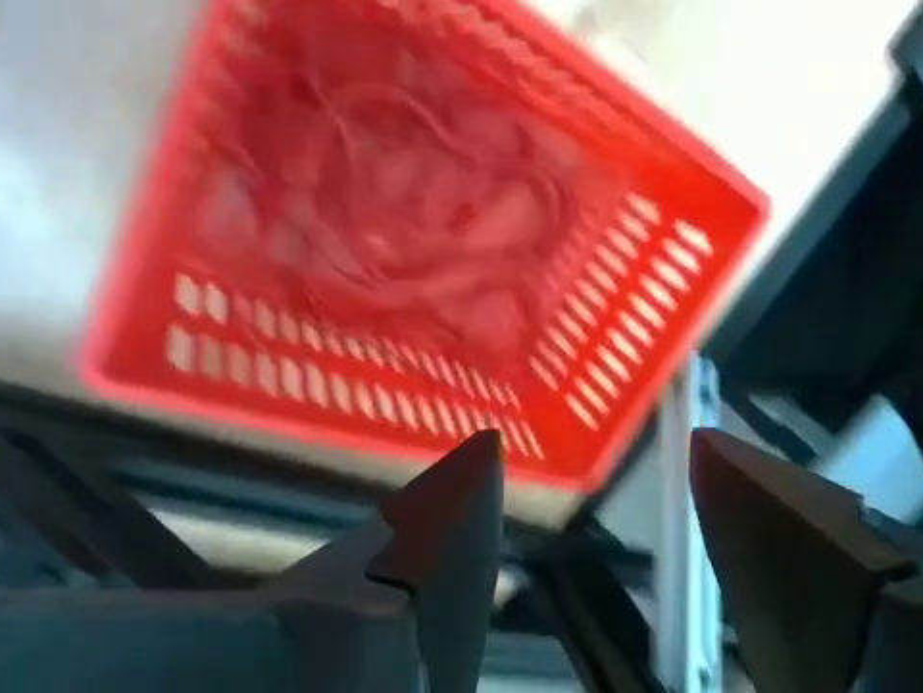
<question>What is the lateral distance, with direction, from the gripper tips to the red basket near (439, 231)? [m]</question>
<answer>left 0.042 m</answer>
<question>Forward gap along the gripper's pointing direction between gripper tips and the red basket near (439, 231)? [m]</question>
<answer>approx. 0.109 m</answer>
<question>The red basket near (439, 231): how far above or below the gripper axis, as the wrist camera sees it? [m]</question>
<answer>up 0.023 m</answer>
